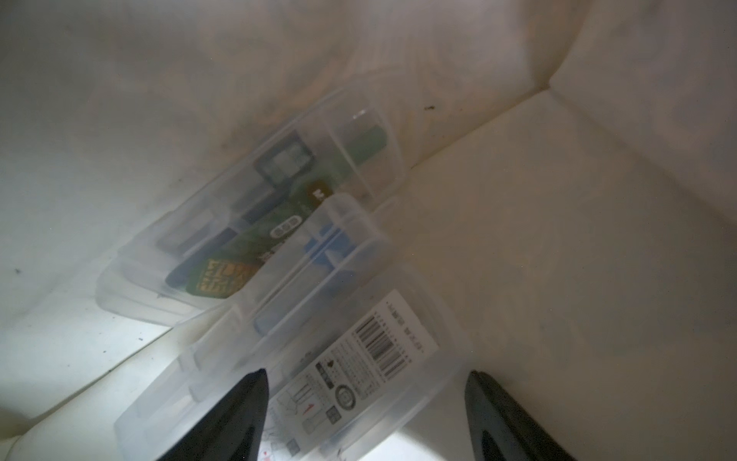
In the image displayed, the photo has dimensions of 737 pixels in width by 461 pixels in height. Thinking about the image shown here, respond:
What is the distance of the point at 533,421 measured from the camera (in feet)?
0.222

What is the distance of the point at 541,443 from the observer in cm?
6.2

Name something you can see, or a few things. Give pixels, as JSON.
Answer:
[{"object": "green card", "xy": [260, 223]}]

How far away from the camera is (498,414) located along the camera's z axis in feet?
0.239

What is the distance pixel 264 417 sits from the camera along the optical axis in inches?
3.65

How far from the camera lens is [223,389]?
12.8cm

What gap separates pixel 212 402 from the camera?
129mm

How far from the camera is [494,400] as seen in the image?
0.077 meters
